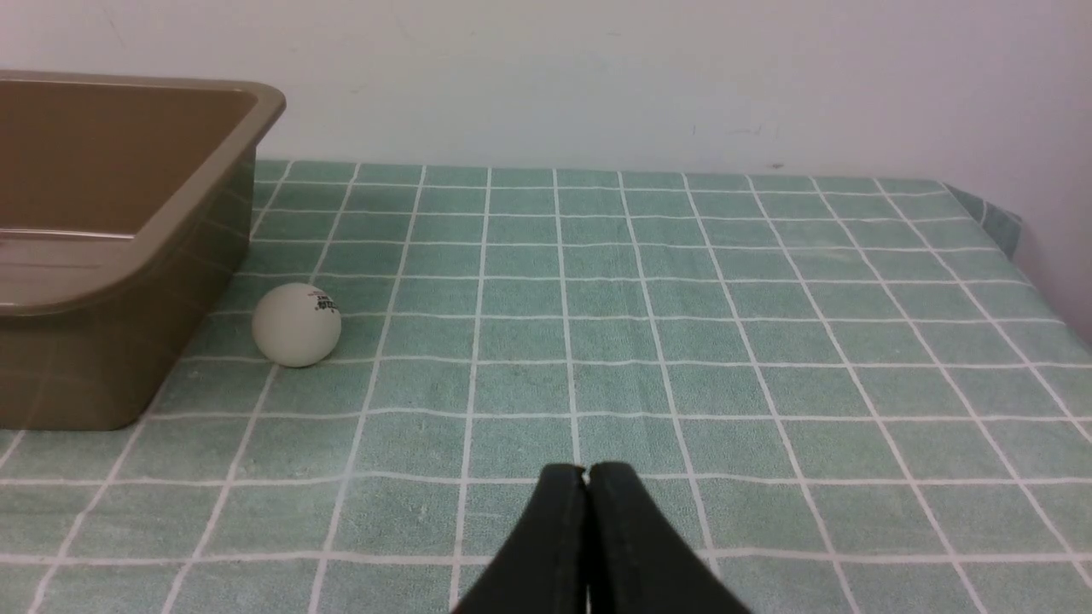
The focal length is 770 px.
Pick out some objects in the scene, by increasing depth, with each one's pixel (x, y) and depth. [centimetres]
white ball: [294, 325], 35.9 cm
brown plastic bin: [125, 203], 46.6 cm

